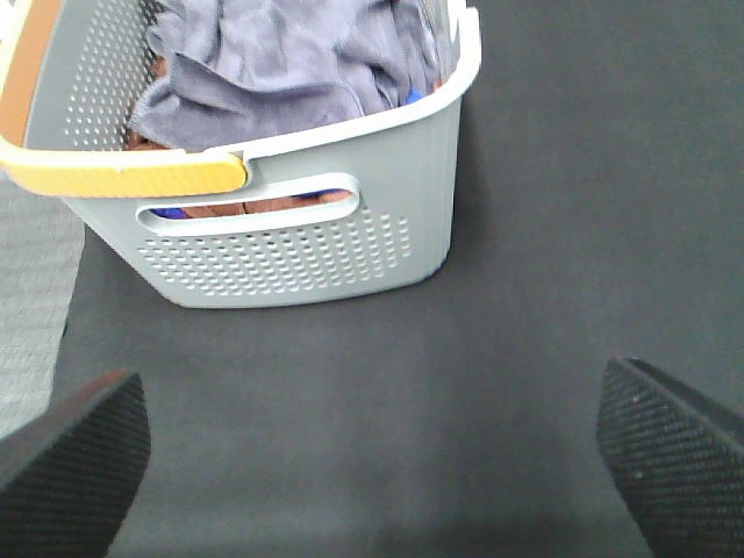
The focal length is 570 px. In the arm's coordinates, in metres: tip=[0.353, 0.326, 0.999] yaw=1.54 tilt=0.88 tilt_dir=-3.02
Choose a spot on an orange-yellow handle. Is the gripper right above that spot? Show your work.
Orange-yellow handle: pixel (117, 174)
Going straight down, the gripper lands at: (433, 516)
Error right in the picture ≈ -0.134 m
Error up in the picture ≈ 0.134 m
Picture right, in the arm's axes = (cos(yaw), sin(yaw)) = (cos(1.54), sin(1.54)) = (0.031, 1.000)
Picture up, in the arm's axes = (-sin(yaw), cos(yaw)) = (-1.000, 0.031)
Move = error right * picture right + error up * picture up = -0.134 * (0.031, 1.000) + 0.134 * (-1.000, 0.031) = (-0.138, -0.130) m
New position = tip + move = (0.353, 0.326) + (-0.138, -0.130) = (0.215, 0.196) m
Distance to move = sqrt((-0.138)^2 + (-0.130)^2) = 0.190 m
Lined up (within 0.02 m)? 0.190 >= 0.02, so no
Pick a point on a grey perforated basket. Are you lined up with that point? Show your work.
Grey perforated basket: pixel (292, 249)
Going straight down, the gripper lands at: (433, 516)
Error right in the picture ≈ -0.077 m
Error up in the picture ≈ 0.145 m
Picture right, in the arm's axes = (cos(yaw), sin(yaw)) = (cos(1.54), sin(1.54)) = (0.031, 1.000)
Picture up, in the arm's axes = (-sin(yaw), cos(yaw)) = (-1.000, 0.031)
Move = error right * picture right + error up * picture up = -0.077 * (0.031, 1.000) + 0.145 * (-1.000, 0.031) = (-0.147, -0.073) m
New position = tip + move = (0.353, 0.326) + (-0.147, -0.073) = (0.206, 0.253) m
Distance to move = sqrt((-0.147)^2 + (-0.073)^2) = 0.164 m
Lined up (within 0.02 m)? 0.164 >= 0.02, so no
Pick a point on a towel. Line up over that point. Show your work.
Towel: pixel (280, 59)
Going straight down, the gripper lands at: (433, 516)
Error right in the picture ≈ -0.110 m
Error up in the picture ≈ 0.345 m
Picture right, in the arm's axes = (cos(yaw), sin(yaw)) = (cos(1.54), sin(1.54)) = (0.031, 1.000)
Picture up, in the arm's axes = (-sin(yaw), cos(yaw)) = (-1.000, 0.031)
Move = error right * picture right + error up * picture up = -0.110 * (0.031, 1.000) + 0.345 * (-1.000, 0.031) = (-0.348, -0.099) m
New position = tip + move = (0.353, 0.326) + (-0.348, -0.099) = (0.005, 0.227) m
Distance to move = sqrt((-0.348)^2 + (-0.099)^2) = 0.362 m
Lined up before the move (within 0.02 m)? 0.362 >= 0.02, so no
